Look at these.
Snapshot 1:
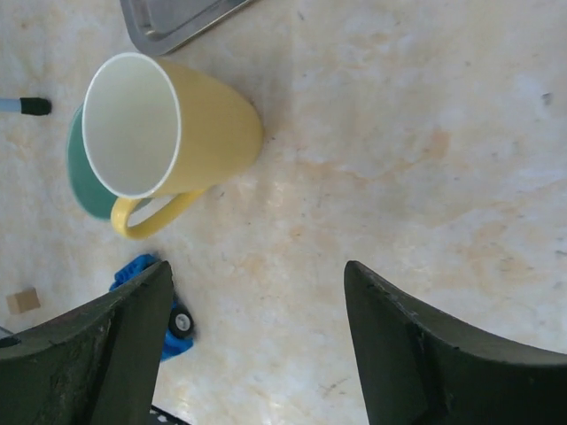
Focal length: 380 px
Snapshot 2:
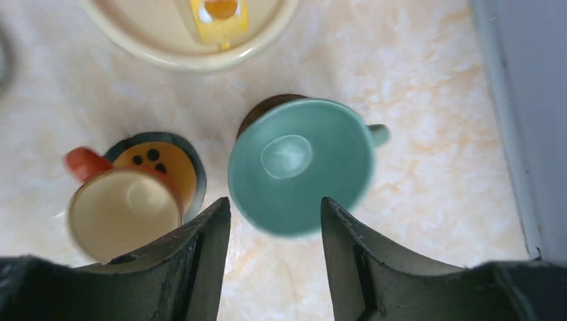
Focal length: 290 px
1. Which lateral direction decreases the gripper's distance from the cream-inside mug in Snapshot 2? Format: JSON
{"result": "left"}
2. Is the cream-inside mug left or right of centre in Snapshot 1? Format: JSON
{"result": "left"}
